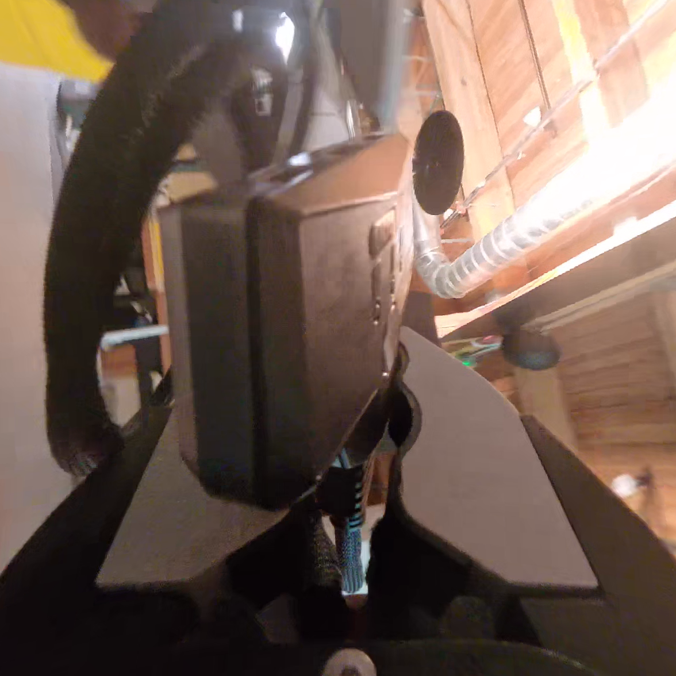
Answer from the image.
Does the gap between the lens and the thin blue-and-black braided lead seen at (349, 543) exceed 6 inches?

no

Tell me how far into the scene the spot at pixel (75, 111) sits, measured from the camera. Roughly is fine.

Maybe 0.67 meters.

